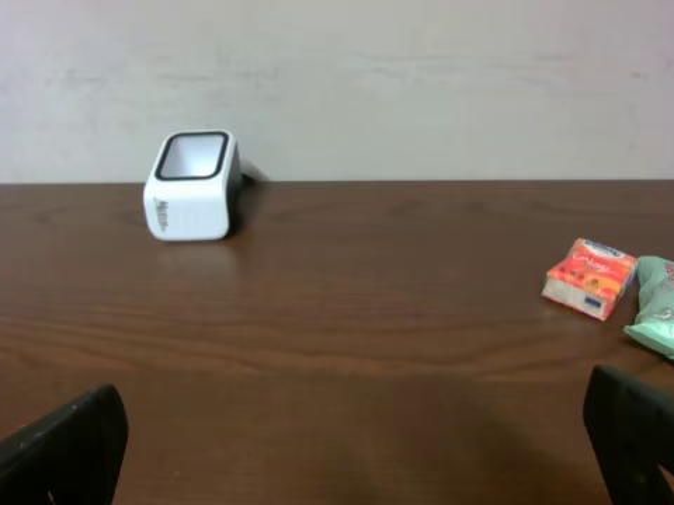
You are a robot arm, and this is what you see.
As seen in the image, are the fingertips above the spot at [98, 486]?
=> yep
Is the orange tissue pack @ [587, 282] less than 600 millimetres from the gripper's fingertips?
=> yep
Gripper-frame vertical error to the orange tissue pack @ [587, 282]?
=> 105 millimetres down
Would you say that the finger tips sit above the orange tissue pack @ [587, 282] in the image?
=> nope
